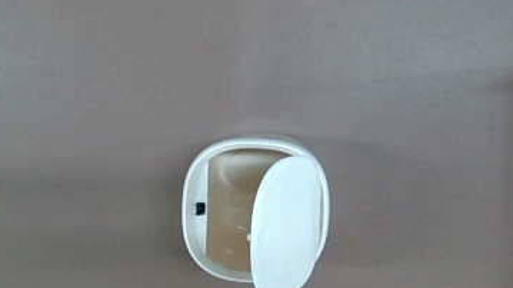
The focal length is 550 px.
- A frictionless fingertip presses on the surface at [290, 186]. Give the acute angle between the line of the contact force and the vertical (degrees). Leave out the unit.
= 18
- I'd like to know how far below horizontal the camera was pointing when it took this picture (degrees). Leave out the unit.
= 83
